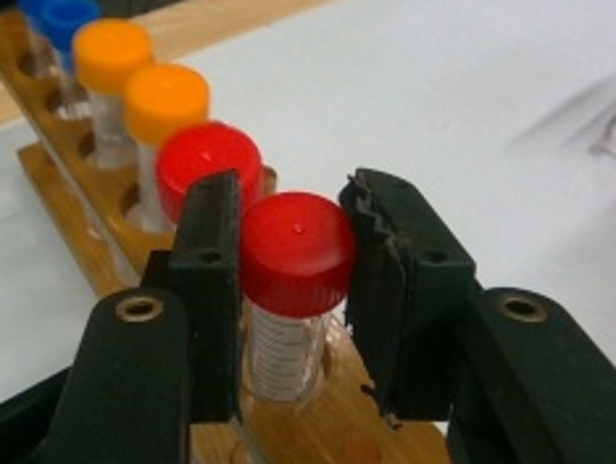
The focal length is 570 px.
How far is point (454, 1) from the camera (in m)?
0.431
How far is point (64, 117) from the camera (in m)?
0.200
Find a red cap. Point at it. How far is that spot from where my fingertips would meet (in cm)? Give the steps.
Where the fingertips would meet: at (290, 239), depth ≈ 11.4 cm
Red cap: at (298, 235), depth ≈ 9.2 cm
Ahead = object depth − fingertip depth = 9.2 − 11.4 = -2.2 cm
Right of the fingertips ≈ -0.1 cm
Down from the fingertips ≈ -0.2 cm
Total distance = √(ahead² + right² + down²) = √((-2.2)² + (-0.1)² + (-0.2)²) = 2.2 cm
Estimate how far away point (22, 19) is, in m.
0.239
